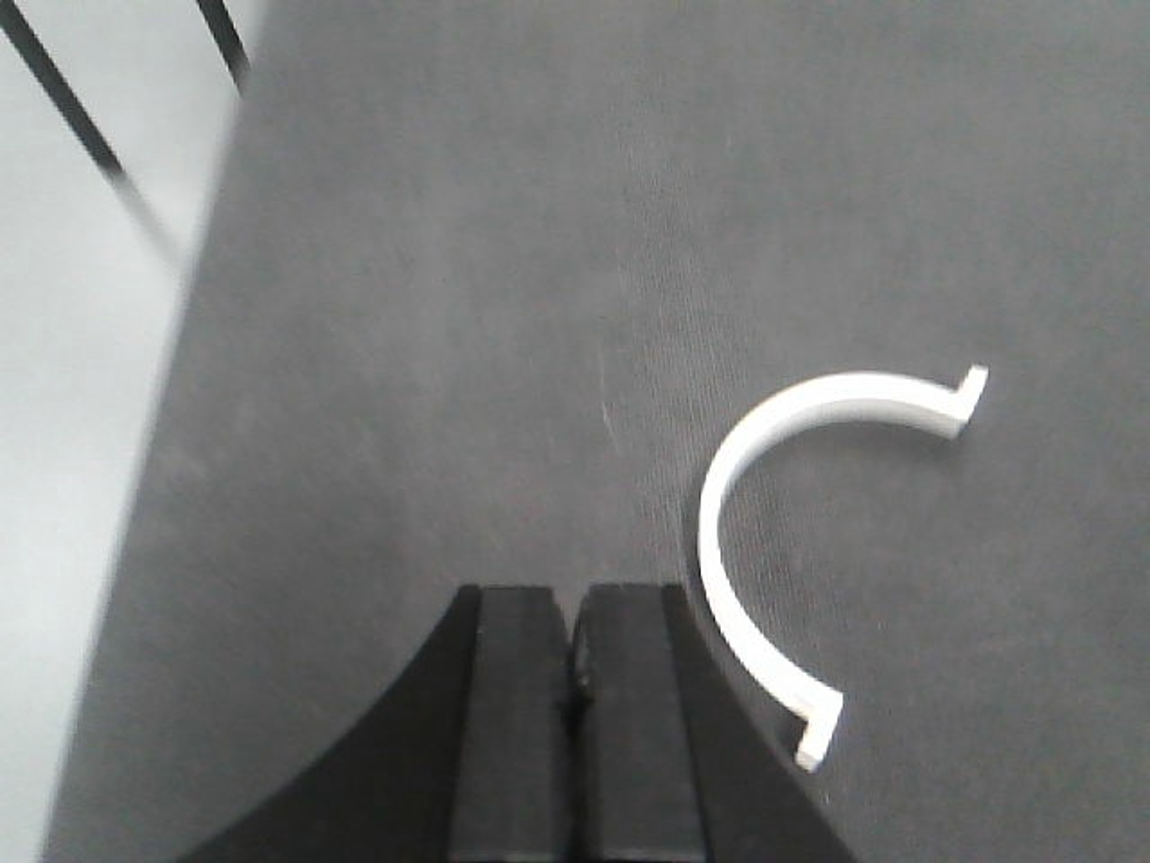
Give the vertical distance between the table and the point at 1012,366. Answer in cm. Relative to the table, the height of the point at 1012,366 is 0.0 cm.
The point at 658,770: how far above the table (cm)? Measured up from the table, the point at 658,770 is at 29.3 cm.
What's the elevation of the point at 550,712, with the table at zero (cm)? The point at 550,712 is 28.8 cm above the table.
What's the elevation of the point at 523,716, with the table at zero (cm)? Relative to the table, the height of the point at 523,716 is 28.9 cm.
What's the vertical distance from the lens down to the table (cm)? The camera is 37.9 cm above the table.
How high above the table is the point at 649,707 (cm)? Measured up from the table, the point at 649,707 is at 28.7 cm.
